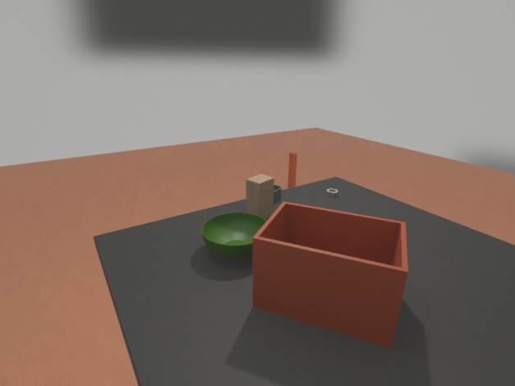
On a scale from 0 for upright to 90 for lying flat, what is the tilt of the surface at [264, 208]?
0 deg.
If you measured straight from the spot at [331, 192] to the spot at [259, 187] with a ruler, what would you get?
32.8 cm.
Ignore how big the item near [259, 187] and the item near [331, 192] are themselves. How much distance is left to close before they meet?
24.6 cm.
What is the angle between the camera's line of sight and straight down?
68 deg.
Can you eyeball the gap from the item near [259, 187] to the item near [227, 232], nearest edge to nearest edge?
7.3 cm.
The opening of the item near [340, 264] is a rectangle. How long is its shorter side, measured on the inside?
15.3 cm.
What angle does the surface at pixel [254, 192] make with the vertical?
0 deg.
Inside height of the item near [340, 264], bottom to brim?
14.3 cm.
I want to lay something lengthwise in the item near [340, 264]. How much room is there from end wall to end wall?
23.1 cm.
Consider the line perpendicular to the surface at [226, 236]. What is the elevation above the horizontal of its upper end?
56 deg.
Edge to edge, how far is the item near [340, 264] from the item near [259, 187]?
19.1 cm.
